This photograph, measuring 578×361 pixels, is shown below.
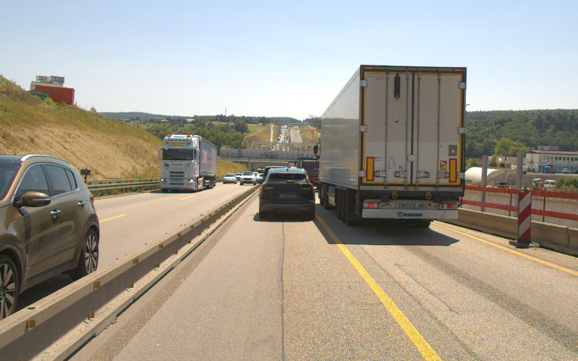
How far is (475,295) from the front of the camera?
778 cm

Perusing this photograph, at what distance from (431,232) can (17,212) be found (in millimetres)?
11670

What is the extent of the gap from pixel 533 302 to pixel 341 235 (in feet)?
25.4

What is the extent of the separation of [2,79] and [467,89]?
74.4 m

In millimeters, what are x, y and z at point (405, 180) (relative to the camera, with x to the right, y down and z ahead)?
(2747, 6, 14557)

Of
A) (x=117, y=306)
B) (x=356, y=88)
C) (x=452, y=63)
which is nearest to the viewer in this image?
(x=117, y=306)

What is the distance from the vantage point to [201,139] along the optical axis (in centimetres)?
4738

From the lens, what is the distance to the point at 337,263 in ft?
34.0

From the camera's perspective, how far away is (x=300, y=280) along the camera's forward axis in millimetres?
8768

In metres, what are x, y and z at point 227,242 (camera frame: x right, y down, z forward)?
(-1.31, 1.25, 13.20)

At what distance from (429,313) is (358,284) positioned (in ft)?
6.04

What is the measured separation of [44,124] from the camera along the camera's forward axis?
53251 millimetres

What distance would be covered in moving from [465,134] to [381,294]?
794 centimetres

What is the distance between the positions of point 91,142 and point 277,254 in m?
54.0

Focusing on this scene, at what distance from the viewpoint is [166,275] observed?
885 centimetres

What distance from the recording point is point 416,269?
994 centimetres

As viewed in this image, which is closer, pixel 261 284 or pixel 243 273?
pixel 261 284

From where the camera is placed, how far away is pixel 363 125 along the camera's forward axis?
14.5 metres

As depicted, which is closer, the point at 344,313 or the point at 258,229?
the point at 344,313

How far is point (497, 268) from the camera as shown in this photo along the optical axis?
10.0m

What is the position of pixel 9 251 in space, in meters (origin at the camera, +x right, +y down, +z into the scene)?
(-2.72, 0.66, 6.04)

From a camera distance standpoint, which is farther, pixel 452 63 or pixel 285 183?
pixel 285 183

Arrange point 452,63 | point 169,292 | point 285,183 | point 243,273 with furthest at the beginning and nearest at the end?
point 285,183
point 452,63
point 243,273
point 169,292
